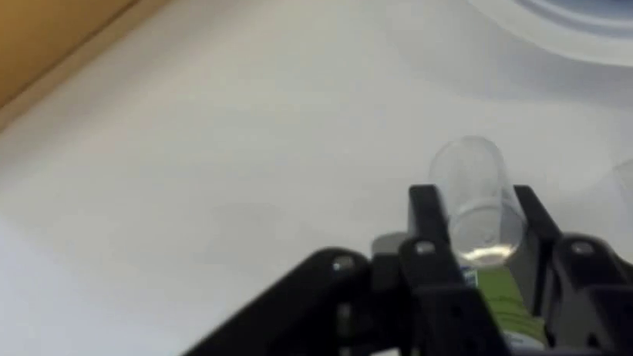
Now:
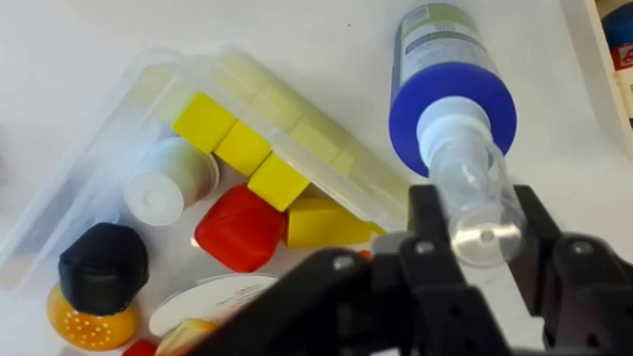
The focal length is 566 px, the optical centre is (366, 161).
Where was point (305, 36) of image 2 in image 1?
hidden
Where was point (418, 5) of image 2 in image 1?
hidden
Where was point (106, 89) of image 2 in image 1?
[107, 351]
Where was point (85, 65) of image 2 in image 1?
[83, 326]
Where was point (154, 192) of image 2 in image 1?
out of view
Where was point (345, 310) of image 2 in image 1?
on the gripper
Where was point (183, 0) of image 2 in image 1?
[186, 260]
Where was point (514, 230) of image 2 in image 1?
moved
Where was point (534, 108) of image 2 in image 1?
out of view
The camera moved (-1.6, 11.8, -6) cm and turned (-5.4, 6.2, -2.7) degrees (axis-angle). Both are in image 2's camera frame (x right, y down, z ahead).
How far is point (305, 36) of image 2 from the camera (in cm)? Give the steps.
Same point in image 1: hidden, so can't triangulate
Estimated depth ≈ 35.2 cm
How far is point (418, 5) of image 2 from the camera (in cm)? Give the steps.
Same point in image 1: hidden, so can't triangulate
Estimated depth ≈ 34.0 cm
